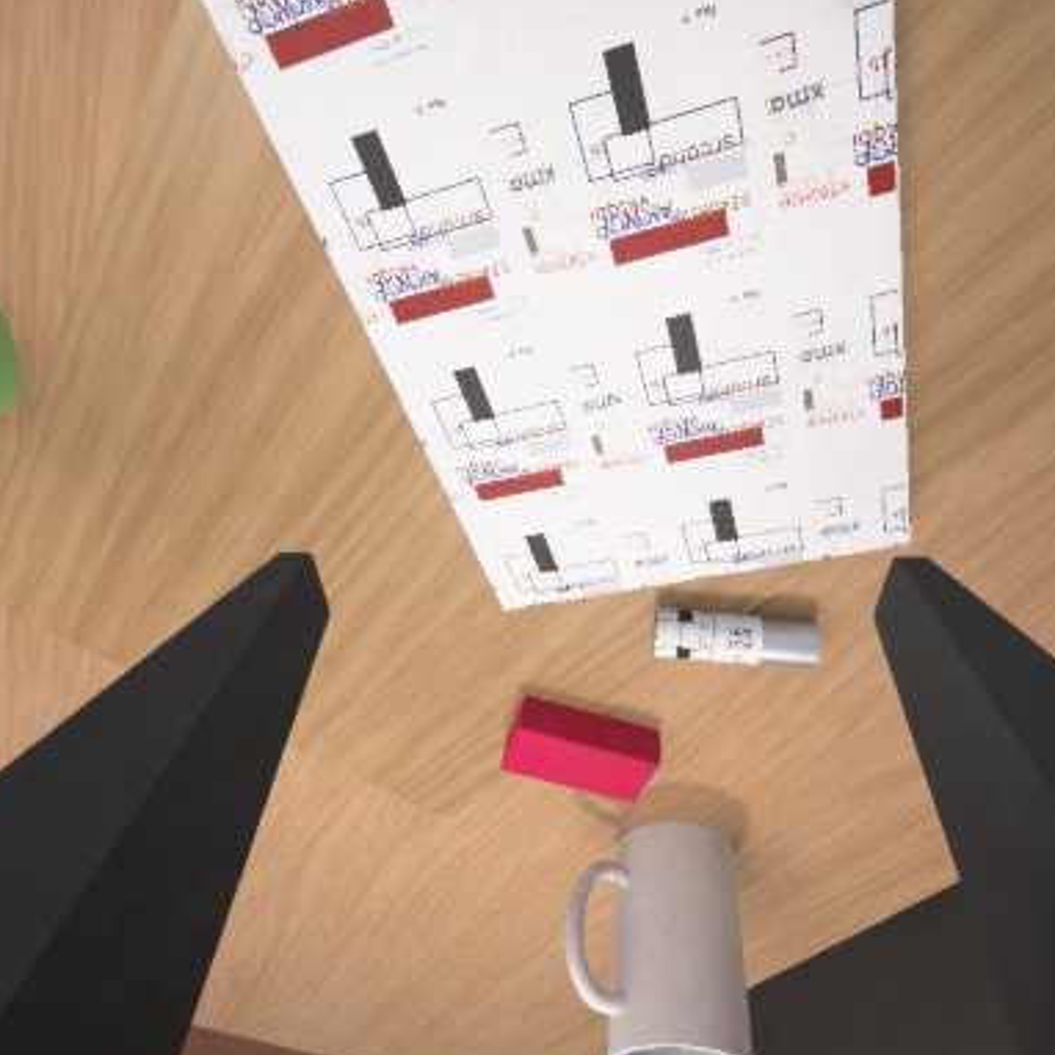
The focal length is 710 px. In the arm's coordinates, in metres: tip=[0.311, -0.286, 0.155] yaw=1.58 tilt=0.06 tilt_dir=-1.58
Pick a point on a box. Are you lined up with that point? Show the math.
Box: pixel (581, 749)
Spot straight below the gripper: (625, 298)
Gap right in the picture ~ -0.015 m
Gap up in the picture ~ -0.225 m
Picture right, in the arm's axes = (cos(yaw), sin(yaw)) = (cos(1.58), sin(1.58)) = (-0.009, 1.000)
Picture up, in the arm's axes = (-sin(yaw), cos(yaw)) = (-1.000, -0.009)
Move = gap right * picture right + gap up * picture up = -0.015 * (-0.009, 1.000) + (-0.225) * (-1.000, -0.009) = (0.225, -0.013) m
New position = tip + move = (0.311, -0.286) + (0.225, -0.013) = (0.536, -0.299) m
Length of the move = sqrt(0.225**2 + (-0.013)**2) = 0.225 m
Lined up (within 0.02 m)? 0.225 >= 0.02, so no
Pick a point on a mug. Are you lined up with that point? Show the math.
Mug: pixel (669, 962)
Spot straight below the gripper: (625, 298)
Gap right in the picture ~ 0.034 m
Gap up in the picture ~ -0.327 m
Picture right, in the arm's axes = (cos(yaw), sin(yaw)) = (cos(1.58), sin(1.58)) = (-0.009, 1.000)
Picture up, in the arm's axes = (-sin(yaw), cos(yaw)) = (-1.000, -0.009)
Move = gap right * picture right + gap up * picture up = 0.034 * (-0.009, 1.000) + (-0.327) * (-1.000, -0.009) = (0.327, 0.037) m
New position = tip + move = (0.311, -0.286) + (0.327, 0.037) = (0.638, -0.249) m
Length of the move = sqrt(0.327**2 + 0.037**2) = 0.329 m
Lined up (within 0.02 m)? 0.329 >= 0.02, so no
